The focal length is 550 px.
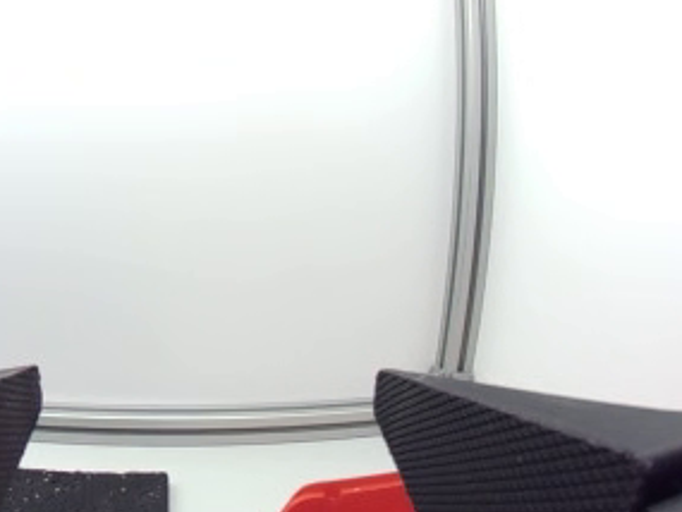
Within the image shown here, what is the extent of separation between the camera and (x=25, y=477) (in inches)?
17.97

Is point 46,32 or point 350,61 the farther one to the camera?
point 350,61

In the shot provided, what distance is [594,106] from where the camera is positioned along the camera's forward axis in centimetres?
47.4

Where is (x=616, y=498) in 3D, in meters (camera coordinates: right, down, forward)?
(0.033, 0.027, 0.053)

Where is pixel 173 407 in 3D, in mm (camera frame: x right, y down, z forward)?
(-199, 188, 625)

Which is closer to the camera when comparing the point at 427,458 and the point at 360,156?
the point at 427,458

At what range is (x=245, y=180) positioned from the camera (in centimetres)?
61.6

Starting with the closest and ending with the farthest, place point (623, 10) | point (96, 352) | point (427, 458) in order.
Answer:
1. point (427, 458)
2. point (623, 10)
3. point (96, 352)

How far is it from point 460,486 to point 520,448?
19 millimetres

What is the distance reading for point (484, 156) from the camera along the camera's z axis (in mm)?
651

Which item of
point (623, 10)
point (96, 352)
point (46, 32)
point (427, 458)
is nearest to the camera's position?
point (427, 458)

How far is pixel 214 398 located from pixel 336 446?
0.17 m

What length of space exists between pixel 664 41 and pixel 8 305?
0.73 m

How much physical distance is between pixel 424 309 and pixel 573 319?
238 millimetres

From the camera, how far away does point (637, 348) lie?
43.0 centimetres

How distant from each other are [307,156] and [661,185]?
39.4 cm

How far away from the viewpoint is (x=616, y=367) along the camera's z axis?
454mm

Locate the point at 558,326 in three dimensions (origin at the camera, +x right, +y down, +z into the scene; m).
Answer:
(0.233, 0.073, 0.540)

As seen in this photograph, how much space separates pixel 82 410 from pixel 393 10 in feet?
2.04

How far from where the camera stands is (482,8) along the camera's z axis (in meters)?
0.62

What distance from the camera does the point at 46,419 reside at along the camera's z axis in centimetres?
55.2

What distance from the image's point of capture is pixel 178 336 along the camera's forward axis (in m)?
0.63

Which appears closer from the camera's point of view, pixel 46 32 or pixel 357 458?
pixel 46 32
